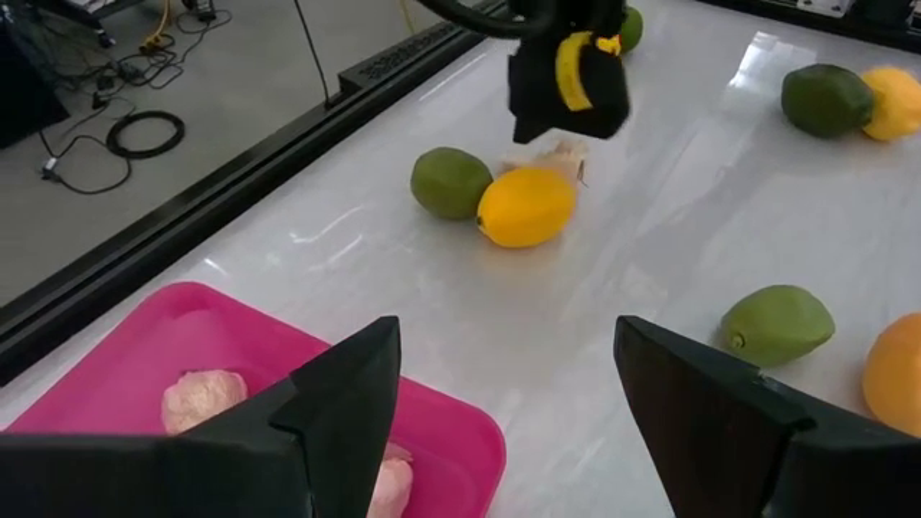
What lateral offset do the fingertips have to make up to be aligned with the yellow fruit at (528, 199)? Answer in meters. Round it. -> It's 0.03 meters right.
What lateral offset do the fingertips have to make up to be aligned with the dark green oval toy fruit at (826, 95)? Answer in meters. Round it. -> It's 0.30 meters right.
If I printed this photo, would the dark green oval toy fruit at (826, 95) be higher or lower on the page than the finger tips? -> The dark green oval toy fruit at (826, 95) is higher in the photo.
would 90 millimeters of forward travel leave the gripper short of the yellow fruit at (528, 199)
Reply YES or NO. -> YES
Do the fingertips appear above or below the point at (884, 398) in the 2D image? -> In the 2D image, the fingertips are above the point at (884, 398).
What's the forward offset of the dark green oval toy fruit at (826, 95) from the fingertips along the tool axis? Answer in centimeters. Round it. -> That'd be 32 centimeters.
